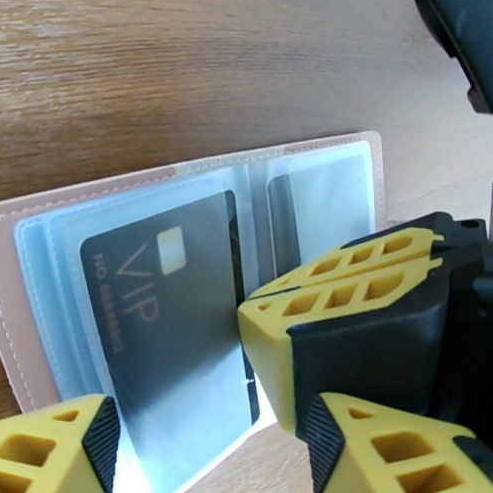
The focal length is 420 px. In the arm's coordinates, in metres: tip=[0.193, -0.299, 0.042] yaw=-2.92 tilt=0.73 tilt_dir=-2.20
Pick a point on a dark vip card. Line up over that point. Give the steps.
Dark vip card: pixel (164, 282)
Where the gripper would land: (169, 367)
Error right in the picture ≈ -0.001 m
Error up in the picture ≈ 0.026 m
Picture right, in the arm's axes = (cos(yaw), sin(yaw)) = (cos(-2.92), sin(-2.92)) = (-0.976, -0.220)
Picture up, in the arm's axes = (-sin(yaw), cos(yaw)) = (0.220, -0.976)
Move = error right · picture right + error up · picture up = -0.001 · (-0.976, -0.220) + 0.026 · (0.220, -0.976) = (0.007, -0.025) m
Goal = tip + move = (0.193, -0.299) + (0.007, -0.025) = (0.200, -0.324) m
Distance to move = √(0.007² + (-0.025)²) = 0.026 m
Lined up to begin with (within 0.02 m)? 0.026 ≥ 0.02, so no
